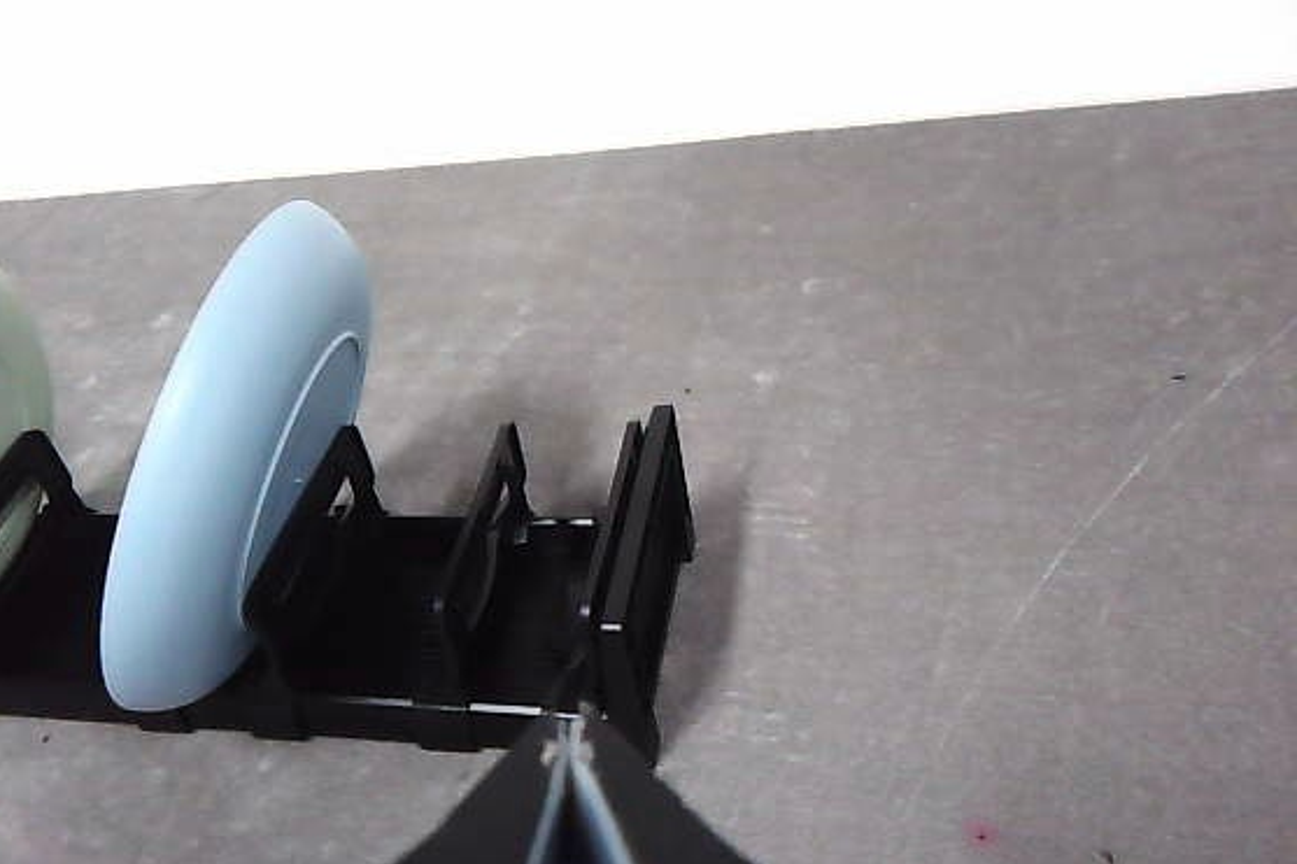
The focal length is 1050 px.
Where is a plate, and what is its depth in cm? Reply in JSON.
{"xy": [259, 392], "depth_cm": 32.0}
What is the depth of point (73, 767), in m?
0.436
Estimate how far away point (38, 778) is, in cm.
43.5
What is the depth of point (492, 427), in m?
0.554
